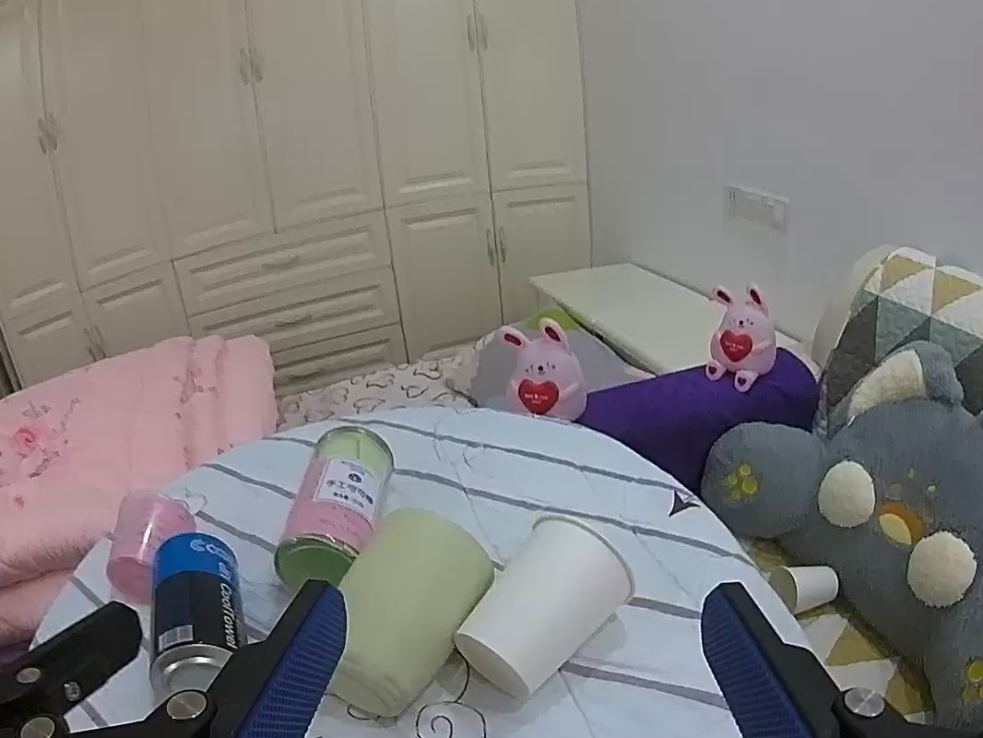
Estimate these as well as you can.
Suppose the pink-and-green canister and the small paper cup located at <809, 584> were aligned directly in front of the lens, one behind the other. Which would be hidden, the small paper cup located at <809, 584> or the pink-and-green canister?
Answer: the small paper cup
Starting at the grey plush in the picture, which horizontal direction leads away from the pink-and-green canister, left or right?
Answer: right
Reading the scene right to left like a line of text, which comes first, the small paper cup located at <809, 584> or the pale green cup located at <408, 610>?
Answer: the small paper cup
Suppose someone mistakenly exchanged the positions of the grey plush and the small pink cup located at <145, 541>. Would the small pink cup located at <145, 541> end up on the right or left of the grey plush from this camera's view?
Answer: right
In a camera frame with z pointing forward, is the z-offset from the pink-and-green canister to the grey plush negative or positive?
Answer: positive
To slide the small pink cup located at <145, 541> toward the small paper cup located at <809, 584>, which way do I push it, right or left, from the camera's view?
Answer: right
